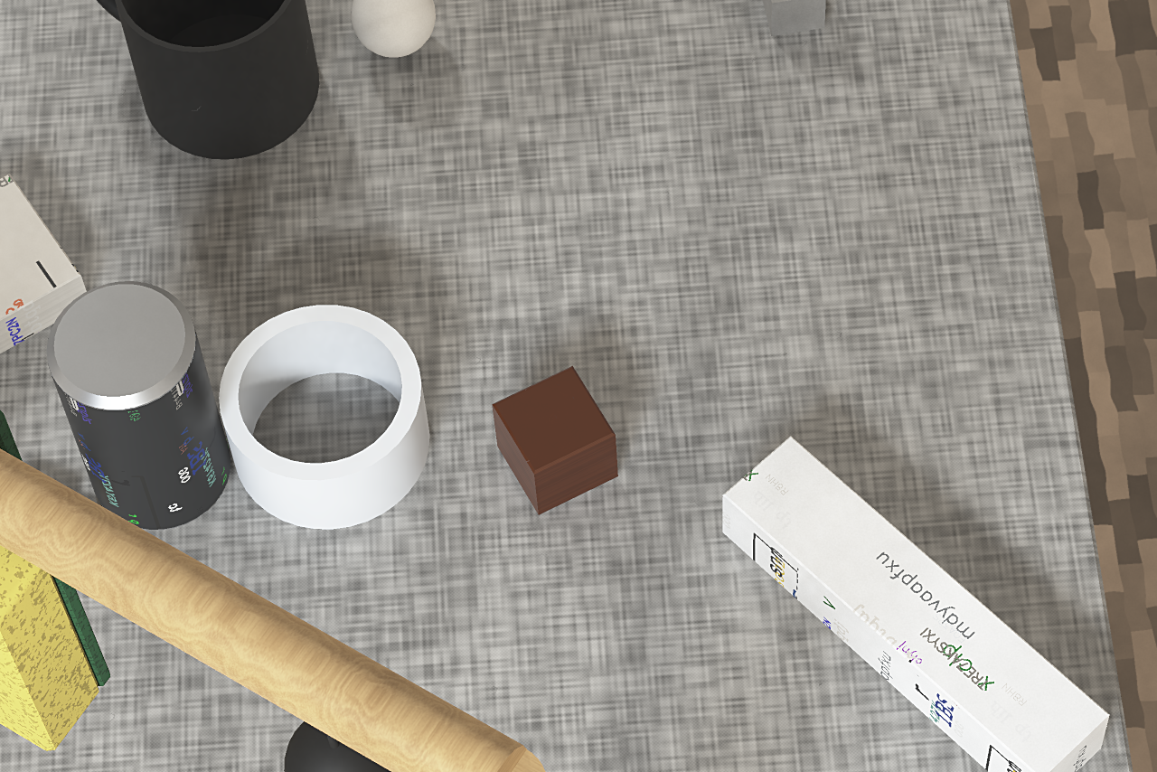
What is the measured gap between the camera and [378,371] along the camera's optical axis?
1.495 metres

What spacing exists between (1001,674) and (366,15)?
18.51 inches

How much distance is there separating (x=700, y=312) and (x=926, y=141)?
150mm

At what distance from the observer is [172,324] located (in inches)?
54.53

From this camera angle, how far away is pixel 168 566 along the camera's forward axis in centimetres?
100.1

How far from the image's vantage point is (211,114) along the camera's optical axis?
5.060 feet

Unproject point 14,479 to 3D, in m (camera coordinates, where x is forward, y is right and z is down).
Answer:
(1.018, -0.183, 0.030)

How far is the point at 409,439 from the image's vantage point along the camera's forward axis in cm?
144.6

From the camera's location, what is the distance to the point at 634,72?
1593 mm

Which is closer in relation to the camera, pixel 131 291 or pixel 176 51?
pixel 131 291

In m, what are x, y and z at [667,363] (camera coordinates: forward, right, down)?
(1.506, 0.043, -0.011)

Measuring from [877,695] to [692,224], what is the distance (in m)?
0.267

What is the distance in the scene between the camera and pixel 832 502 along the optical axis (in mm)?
1422

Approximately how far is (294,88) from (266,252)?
8.4 cm

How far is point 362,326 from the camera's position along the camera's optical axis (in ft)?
4.814

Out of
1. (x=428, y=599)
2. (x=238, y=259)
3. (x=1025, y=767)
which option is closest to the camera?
(x=1025, y=767)

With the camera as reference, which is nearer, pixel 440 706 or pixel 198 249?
pixel 440 706
